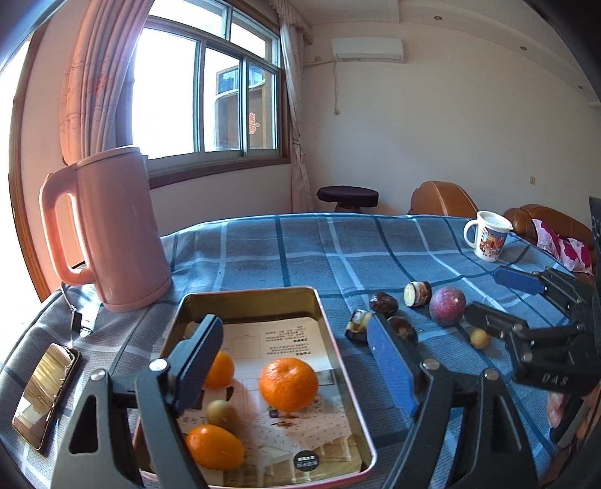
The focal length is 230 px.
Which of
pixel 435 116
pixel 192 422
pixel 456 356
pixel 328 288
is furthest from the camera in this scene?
pixel 435 116

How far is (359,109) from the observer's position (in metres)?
2.05

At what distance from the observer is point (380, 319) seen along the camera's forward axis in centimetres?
10.6

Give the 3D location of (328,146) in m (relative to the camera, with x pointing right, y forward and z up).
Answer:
(0.392, 2.354, 1.250)

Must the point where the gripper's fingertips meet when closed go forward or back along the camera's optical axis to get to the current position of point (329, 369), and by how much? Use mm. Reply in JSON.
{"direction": "forward", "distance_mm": 68}

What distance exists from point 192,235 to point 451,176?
2563mm

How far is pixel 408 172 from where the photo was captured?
212.7 cm

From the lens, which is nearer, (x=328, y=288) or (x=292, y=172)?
(x=328, y=288)

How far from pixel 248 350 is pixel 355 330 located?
0.373 feet

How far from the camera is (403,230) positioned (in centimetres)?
45.3

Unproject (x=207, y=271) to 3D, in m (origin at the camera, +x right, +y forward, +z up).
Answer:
(-0.141, 0.358, -0.023)

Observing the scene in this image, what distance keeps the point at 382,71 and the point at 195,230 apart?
263.0cm

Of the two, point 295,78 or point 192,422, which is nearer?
point 192,422

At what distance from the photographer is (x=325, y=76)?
2001 mm

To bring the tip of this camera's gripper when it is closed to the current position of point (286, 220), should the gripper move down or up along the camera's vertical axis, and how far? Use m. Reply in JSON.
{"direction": "up", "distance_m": 0.106}

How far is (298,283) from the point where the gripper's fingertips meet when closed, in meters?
0.21

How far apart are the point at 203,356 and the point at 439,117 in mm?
2724

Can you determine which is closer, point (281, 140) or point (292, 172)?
point (281, 140)

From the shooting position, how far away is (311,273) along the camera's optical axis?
363mm

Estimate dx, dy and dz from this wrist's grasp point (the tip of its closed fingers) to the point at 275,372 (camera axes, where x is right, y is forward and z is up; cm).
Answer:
(-1.4, 2.9, -5.3)

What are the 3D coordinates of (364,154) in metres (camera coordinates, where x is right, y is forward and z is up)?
(0.774, 2.245, 1.126)

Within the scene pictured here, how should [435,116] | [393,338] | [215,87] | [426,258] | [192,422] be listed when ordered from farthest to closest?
[435,116]
[215,87]
[426,258]
[192,422]
[393,338]

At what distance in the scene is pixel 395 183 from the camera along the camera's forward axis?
2.24 m

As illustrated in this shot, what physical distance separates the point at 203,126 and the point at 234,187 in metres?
0.51

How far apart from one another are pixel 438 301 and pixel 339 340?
13.0 centimetres

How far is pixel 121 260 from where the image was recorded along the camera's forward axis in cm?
25.3

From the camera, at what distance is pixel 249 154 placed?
1.78 m
